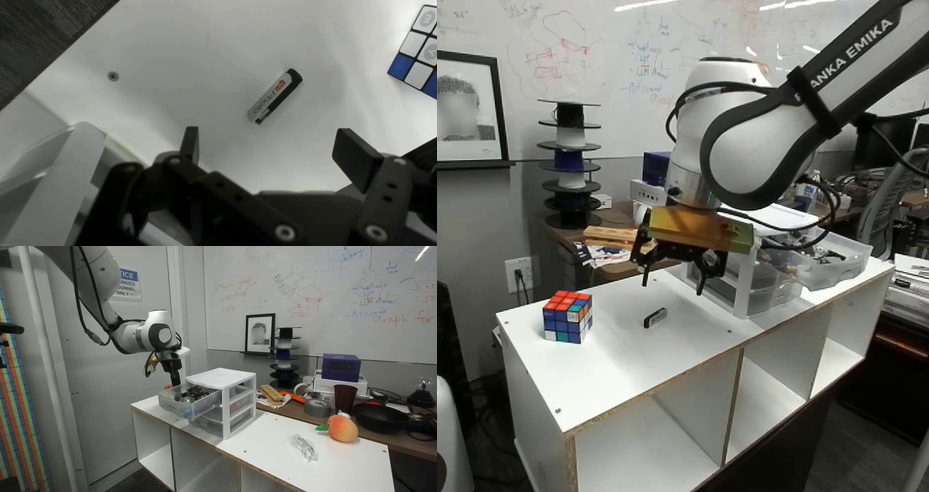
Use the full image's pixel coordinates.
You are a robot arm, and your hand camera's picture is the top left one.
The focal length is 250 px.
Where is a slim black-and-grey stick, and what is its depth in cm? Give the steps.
Location: (274, 97)
Endpoints: (250, 121), (297, 72)
Span in pixels = √((297 − 250)² + (121 − 72)²) = 68 px
Real span ≈ 5.7 cm
Distance = focal length × real span ÷ span in pixels = 250 × 5.7 ÷ 68 = 21.0 cm
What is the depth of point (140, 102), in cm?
20.9
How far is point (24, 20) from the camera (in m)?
0.856
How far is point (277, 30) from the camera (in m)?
0.193
